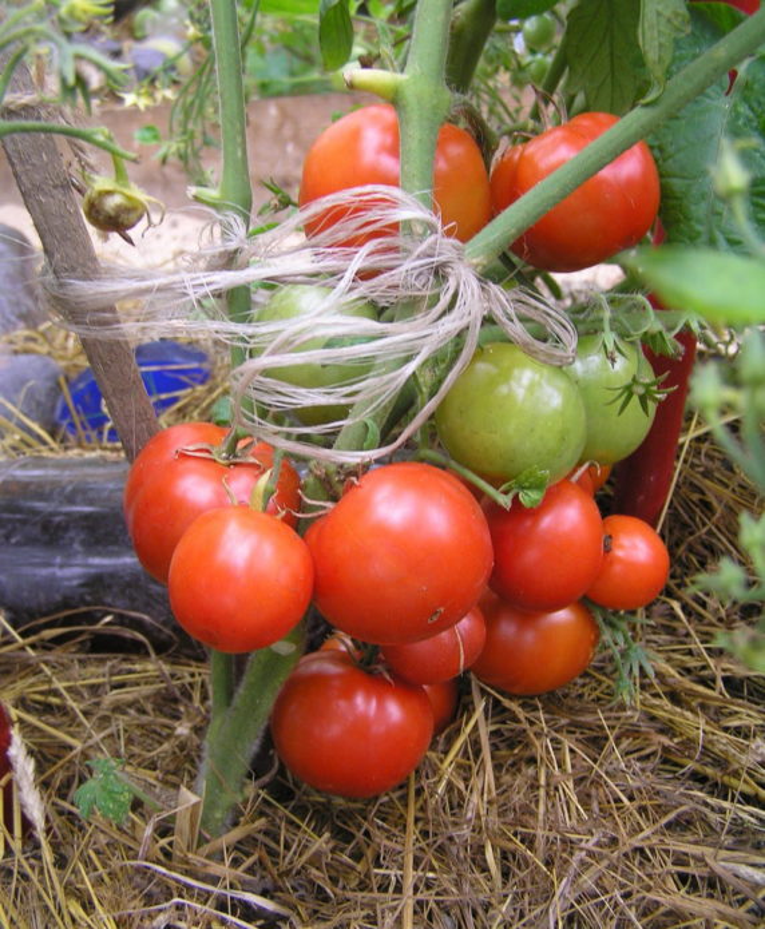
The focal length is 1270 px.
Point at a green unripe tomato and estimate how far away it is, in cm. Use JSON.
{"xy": [512, 416], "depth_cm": 49.7}
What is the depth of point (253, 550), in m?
0.453
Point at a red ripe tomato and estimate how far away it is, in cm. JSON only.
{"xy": [380, 165], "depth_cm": 52.2}
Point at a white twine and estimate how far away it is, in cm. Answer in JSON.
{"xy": [352, 274], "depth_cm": 47.8}
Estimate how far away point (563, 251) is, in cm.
53.0
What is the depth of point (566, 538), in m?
0.531
